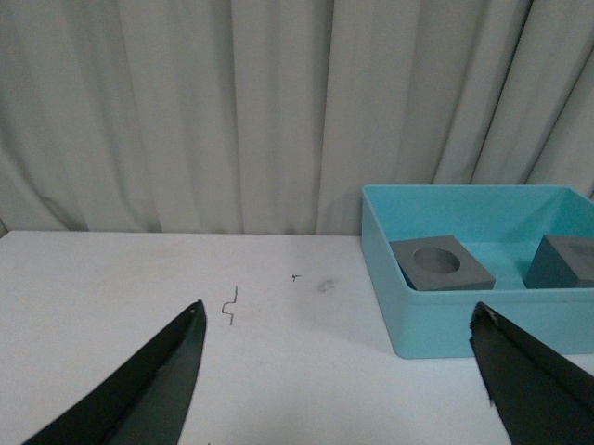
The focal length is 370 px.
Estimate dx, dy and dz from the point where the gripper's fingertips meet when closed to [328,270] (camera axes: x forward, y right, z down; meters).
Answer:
(0.426, 0.036, 0.039)

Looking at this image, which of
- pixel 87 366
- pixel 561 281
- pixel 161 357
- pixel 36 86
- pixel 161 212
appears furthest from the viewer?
pixel 161 212

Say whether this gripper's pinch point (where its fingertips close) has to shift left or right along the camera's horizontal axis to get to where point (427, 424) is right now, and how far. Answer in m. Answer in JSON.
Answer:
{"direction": "right", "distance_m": 0.111}

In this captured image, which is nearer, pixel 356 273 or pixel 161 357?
pixel 161 357

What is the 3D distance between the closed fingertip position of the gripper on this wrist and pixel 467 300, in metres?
0.29

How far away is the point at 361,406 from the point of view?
0.35m

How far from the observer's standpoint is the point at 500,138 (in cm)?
50.5

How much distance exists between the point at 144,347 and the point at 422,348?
14.29 inches

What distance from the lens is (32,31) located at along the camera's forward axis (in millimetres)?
420

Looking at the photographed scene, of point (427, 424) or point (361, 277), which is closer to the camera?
point (427, 424)

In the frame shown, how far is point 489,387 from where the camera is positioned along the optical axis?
9.2 cm

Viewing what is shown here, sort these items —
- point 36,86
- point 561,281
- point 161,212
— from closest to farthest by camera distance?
point 561,281 < point 36,86 < point 161,212

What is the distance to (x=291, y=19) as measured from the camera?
0.42m

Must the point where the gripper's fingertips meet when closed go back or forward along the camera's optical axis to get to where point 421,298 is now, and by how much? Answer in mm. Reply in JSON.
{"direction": "forward", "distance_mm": 241}

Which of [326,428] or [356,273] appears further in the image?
[356,273]

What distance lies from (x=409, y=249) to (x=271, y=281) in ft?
0.62

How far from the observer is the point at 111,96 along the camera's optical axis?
0.48m

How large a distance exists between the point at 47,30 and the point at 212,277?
0.35m

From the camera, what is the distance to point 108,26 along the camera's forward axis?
1.411 feet

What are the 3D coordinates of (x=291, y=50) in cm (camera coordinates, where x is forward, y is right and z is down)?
(43.6, -0.6, -21.0)

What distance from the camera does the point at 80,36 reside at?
0.43 meters

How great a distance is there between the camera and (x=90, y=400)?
0.214 feet

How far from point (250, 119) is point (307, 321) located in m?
0.27

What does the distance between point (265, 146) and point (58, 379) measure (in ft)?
1.17

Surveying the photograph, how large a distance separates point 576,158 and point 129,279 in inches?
25.90

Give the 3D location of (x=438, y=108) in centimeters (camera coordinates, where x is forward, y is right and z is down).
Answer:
(49.4, 19.0, -16.1)

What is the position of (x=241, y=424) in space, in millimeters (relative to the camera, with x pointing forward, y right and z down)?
(335, -50, 179)
